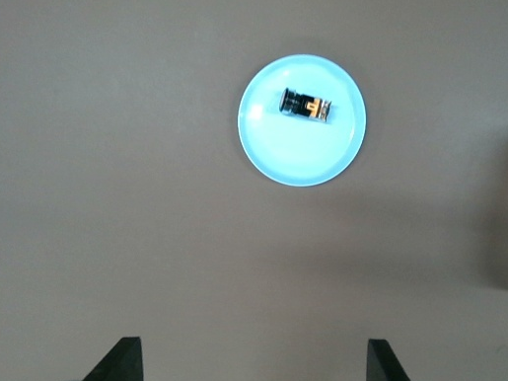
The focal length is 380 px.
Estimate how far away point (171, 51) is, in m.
0.55
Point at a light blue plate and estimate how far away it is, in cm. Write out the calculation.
Pixel: (300, 151)
Endpoints: (255, 166), (348, 74)
Span in pixels = √((348 - 255)² + (166 - 74)²) = 131 px
True span ≈ 18.6 cm
Distance from the camera = focal length × true span / span in pixels = 380 × 18.6 / 131 = 54.0 cm
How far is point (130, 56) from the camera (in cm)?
55.3
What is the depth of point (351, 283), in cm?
61.9
